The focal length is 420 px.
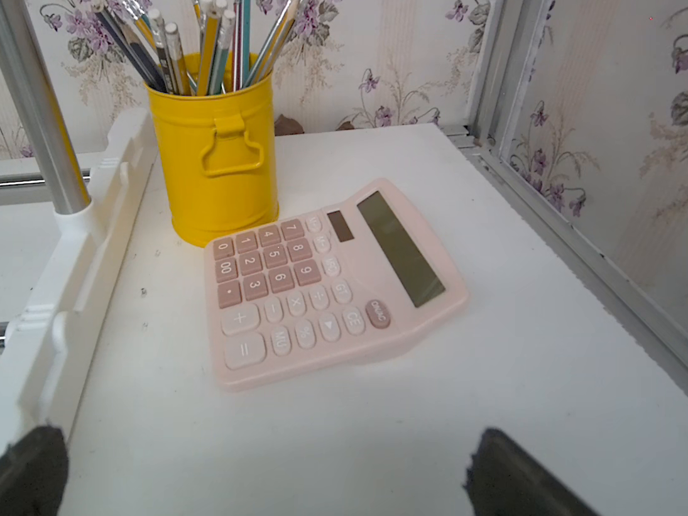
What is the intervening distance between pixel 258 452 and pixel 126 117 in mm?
325

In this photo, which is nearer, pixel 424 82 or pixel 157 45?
pixel 157 45

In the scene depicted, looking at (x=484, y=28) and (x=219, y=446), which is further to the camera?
(x=484, y=28)

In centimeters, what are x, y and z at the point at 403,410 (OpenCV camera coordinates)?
(2.6, 7.0, 23.3)

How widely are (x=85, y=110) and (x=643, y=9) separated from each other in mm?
523

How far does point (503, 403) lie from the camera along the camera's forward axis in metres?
0.242

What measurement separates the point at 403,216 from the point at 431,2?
28.8 centimetres

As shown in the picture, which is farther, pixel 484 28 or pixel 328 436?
pixel 484 28

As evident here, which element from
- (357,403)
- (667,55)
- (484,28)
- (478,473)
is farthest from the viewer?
(484,28)

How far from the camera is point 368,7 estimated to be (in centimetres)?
44.1

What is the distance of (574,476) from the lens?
0.222m

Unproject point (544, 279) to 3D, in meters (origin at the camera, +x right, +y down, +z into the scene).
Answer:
(0.124, 0.010, 0.308)

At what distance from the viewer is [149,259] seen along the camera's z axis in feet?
0.947

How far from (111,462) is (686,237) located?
41.1 cm

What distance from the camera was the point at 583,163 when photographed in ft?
1.466

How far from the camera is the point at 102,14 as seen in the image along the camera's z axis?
207mm

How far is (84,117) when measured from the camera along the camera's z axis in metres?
0.420

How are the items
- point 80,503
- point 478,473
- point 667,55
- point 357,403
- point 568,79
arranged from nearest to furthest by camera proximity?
point 478,473, point 80,503, point 357,403, point 667,55, point 568,79

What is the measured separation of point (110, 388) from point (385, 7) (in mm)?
427

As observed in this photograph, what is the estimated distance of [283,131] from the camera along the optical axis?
484 millimetres

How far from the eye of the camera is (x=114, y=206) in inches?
11.07

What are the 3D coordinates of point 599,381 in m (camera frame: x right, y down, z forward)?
(0.127, 0.057, 0.259)

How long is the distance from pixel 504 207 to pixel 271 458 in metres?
0.260
